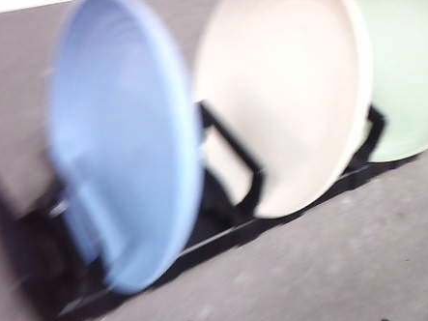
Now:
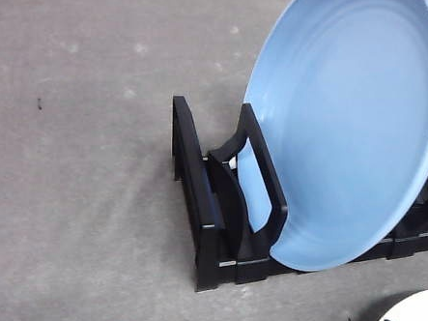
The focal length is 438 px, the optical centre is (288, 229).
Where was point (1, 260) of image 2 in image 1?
out of view
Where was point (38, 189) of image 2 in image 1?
out of view
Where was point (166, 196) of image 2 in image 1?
[1, 260]
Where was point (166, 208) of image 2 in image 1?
[4, 272]
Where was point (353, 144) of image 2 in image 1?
[147, 160]
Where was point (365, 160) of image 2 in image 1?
[159, 172]
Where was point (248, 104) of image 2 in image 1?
[50, 149]
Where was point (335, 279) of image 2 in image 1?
[191, 283]
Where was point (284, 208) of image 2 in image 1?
[100, 239]
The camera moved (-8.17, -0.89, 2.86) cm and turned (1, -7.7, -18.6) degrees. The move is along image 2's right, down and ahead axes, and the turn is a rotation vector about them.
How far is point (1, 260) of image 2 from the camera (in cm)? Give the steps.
In image 1: out of view, so can't triangulate
Depth by eye ≈ 30.1 cm
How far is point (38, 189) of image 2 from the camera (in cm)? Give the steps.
In image 1: out of view, so can't triangulate
Depth by eye ≈ 33.9 cm
